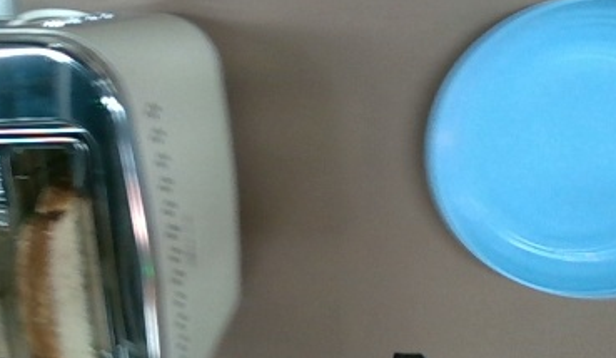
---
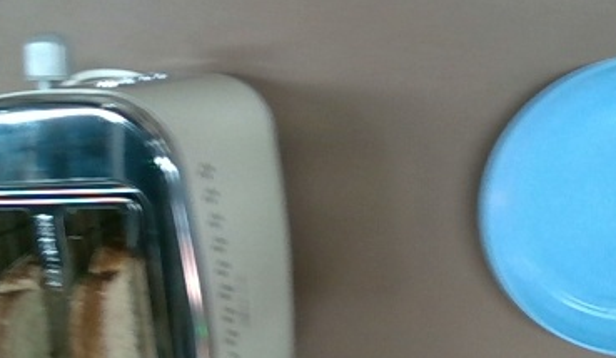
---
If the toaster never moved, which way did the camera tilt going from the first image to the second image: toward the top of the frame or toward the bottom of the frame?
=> toward the top of the frame
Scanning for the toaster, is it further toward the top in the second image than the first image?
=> no
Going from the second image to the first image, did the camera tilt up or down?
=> down
